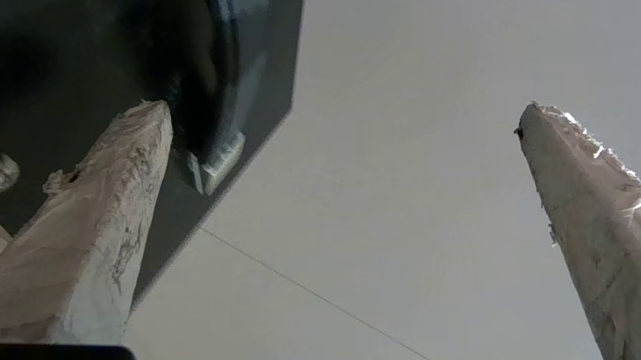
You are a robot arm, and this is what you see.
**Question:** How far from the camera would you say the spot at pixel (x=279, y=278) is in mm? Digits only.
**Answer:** 511

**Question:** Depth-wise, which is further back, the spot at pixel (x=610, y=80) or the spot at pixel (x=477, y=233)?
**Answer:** spot at pixel (x=477, y=233)

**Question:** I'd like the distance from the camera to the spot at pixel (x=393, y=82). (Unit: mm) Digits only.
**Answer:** 431

